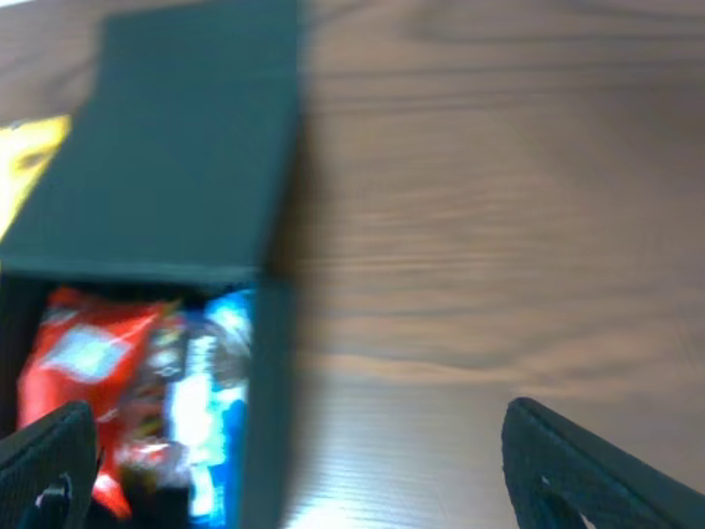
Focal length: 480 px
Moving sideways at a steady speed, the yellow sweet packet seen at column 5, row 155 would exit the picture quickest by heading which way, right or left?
left
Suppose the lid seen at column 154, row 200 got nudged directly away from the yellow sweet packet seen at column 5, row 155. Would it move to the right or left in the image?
right
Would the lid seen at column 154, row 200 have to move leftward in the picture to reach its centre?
no
